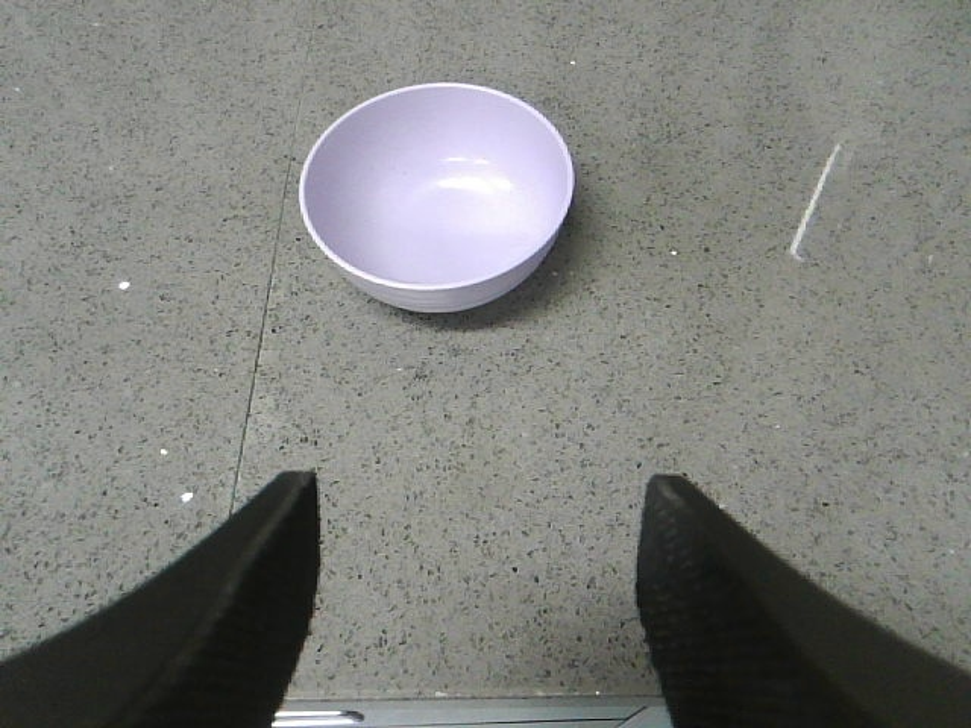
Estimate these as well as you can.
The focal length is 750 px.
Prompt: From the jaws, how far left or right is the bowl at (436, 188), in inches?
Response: left 0.9 in

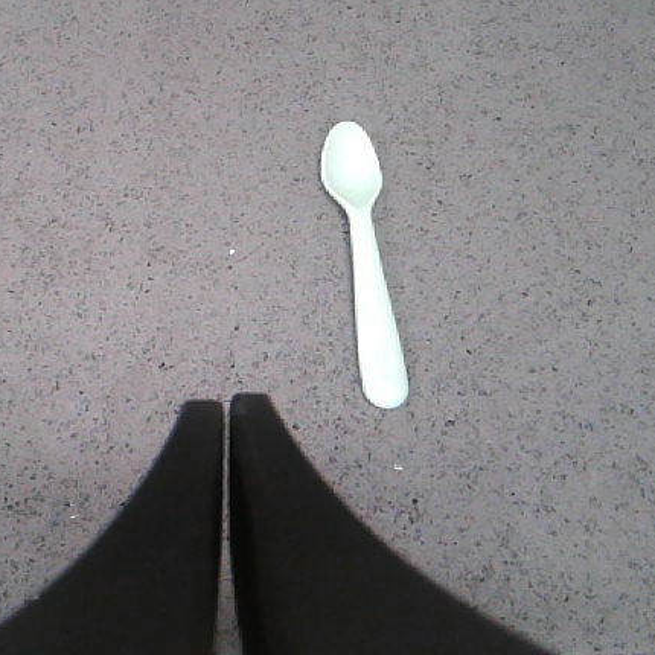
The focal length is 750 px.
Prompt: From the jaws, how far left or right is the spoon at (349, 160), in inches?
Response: right 2.9 in

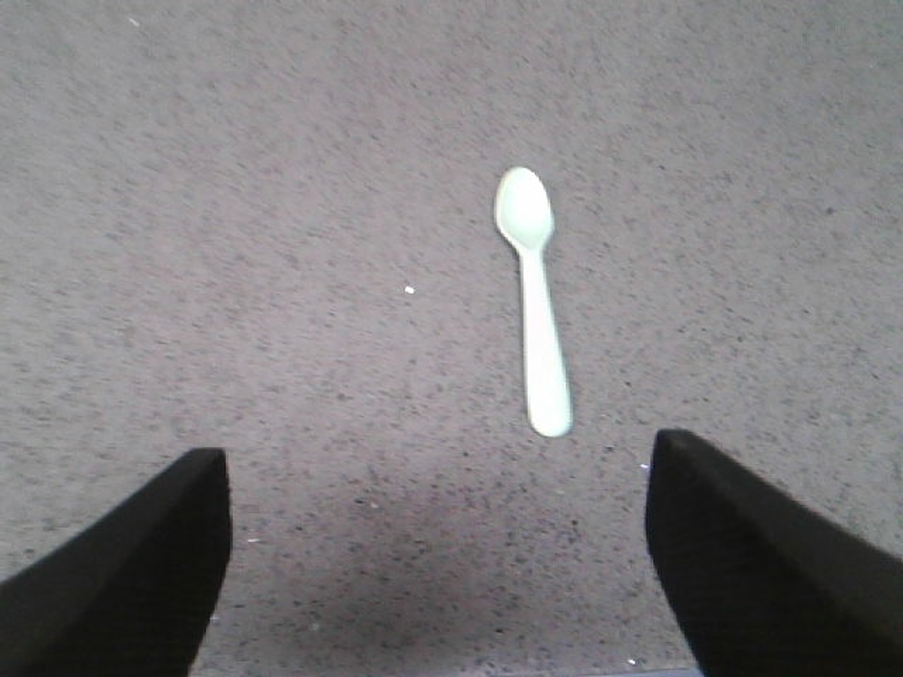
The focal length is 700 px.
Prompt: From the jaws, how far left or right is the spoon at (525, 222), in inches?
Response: right 2.1 in

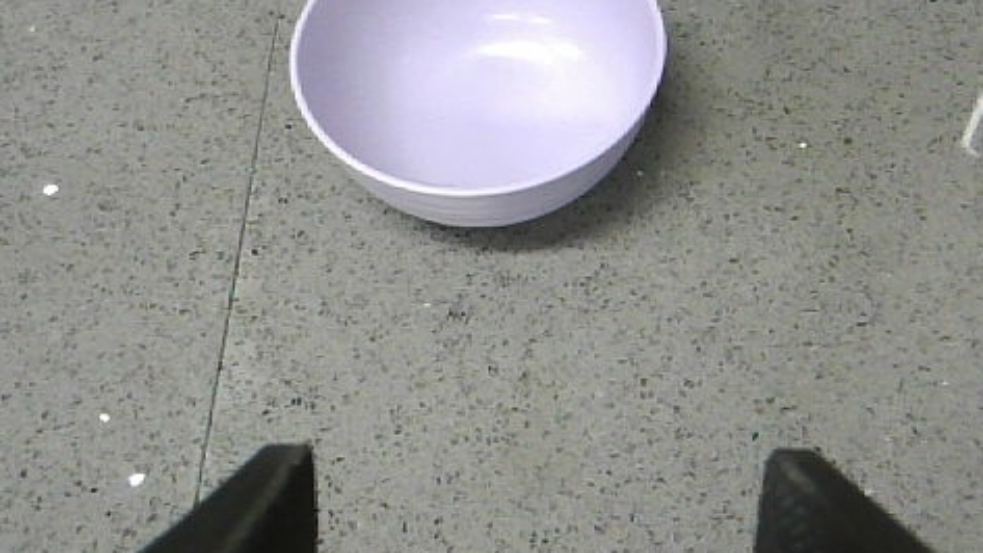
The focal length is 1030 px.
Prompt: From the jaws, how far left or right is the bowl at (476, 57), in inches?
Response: left 0.9 in

